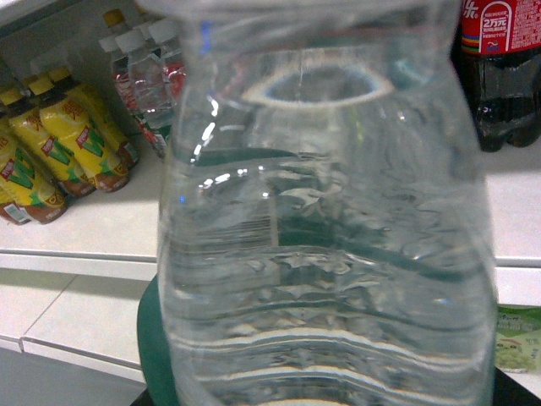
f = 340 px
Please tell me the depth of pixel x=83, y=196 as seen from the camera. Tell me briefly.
About 63.1 cm from the camera.
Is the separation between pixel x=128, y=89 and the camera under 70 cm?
Yes.
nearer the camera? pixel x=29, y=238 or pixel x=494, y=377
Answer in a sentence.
I'd say pixel x=494, y=377.
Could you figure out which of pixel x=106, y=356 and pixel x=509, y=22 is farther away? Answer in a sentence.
My answer is pixel x=106, y=356.
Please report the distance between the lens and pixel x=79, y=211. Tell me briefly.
Maybe 59.1 cm.
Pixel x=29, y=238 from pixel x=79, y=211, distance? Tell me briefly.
Straight line: 9.0 cm.
